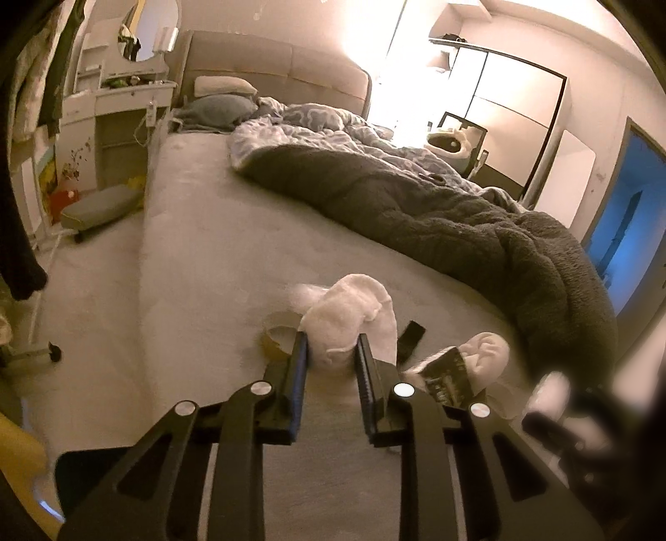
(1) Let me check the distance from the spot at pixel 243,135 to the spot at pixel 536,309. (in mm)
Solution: 810 millimetres
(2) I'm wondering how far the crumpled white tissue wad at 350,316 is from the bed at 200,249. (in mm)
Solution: 244 millimetres
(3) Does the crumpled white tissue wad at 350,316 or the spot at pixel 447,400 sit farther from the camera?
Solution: the spot at pixel 447,400
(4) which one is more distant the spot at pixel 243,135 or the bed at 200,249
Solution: the spot at pixel 243,135
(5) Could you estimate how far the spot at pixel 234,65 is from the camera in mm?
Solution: 1086 millimetres
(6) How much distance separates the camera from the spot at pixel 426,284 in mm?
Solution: 346 millimetres
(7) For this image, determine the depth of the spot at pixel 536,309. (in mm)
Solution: 247 millimetres
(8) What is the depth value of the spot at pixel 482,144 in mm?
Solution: 1657 millimetres
